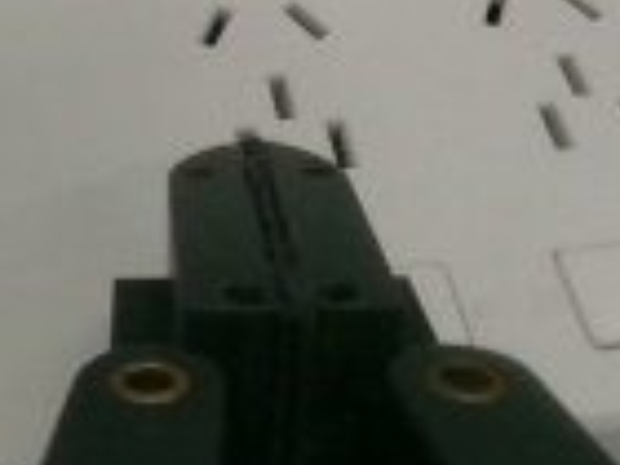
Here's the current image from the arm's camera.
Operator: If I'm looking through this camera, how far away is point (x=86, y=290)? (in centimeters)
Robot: Roughly 11.3cm.
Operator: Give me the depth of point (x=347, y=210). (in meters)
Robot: 0.093m.
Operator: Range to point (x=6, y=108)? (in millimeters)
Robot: It's 127mm away.
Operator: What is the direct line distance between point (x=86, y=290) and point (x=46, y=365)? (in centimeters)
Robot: I get 1.1cm.
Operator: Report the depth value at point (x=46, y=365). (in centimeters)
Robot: I'd say 10.7cm.
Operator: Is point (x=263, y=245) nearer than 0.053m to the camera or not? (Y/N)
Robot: N
